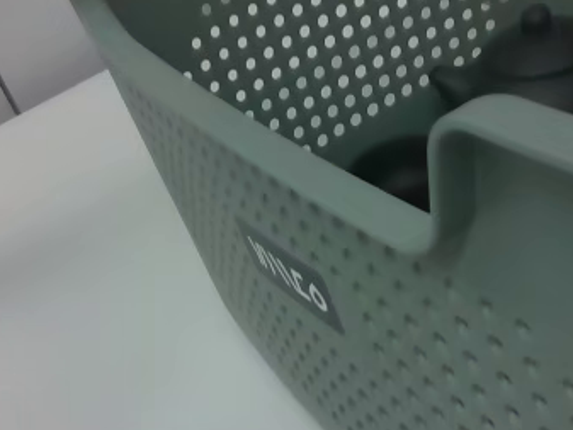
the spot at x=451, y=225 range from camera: 178 mm.
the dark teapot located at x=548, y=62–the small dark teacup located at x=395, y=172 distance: 85 mm.
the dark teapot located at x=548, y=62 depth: 455 mm.
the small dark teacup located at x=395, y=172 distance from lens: 485 mm.
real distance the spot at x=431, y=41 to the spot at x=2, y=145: 321 mm.
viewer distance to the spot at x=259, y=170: 242 mm.
